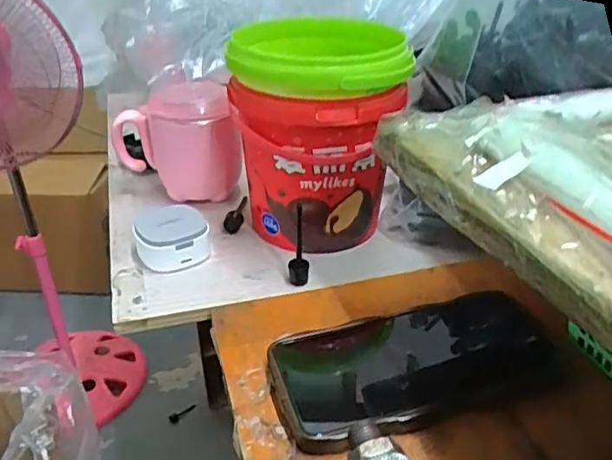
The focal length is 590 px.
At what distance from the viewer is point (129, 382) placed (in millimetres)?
1280

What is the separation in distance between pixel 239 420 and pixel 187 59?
1.155 ft

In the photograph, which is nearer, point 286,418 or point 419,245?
point 286,418

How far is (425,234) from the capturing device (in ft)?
1.567

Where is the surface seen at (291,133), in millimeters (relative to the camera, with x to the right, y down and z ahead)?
(-10, -66, 401)

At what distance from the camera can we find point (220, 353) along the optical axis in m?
0.364

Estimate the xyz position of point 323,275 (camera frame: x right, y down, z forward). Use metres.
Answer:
(0.013, 0.034, 0.435)

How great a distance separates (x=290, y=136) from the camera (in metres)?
0.403

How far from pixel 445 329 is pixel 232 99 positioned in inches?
10.88

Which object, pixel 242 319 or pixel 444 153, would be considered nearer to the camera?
pixel 444 153

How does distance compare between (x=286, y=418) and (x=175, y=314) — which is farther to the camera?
(x=175, y=314)

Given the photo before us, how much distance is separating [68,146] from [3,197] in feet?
0.744

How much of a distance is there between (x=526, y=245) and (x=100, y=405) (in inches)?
46.15

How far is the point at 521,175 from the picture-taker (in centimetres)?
25.4

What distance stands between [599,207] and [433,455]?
0.152 meters

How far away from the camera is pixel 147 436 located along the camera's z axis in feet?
3.855

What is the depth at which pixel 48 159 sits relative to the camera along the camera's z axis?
1599 mm

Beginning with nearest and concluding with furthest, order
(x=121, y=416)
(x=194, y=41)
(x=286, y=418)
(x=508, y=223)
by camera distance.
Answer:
(x=508, y=223)
(x=286, y=418)
(x=194, y=41)
(x=121, y=416)

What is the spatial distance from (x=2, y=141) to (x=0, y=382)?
0.394 m

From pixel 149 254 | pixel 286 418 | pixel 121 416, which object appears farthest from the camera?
pixel 121 416

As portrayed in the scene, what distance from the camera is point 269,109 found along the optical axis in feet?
1.312

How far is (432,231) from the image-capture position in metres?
0.475

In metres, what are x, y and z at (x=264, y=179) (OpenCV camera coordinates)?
(-0.031, -0.038, 0.443)
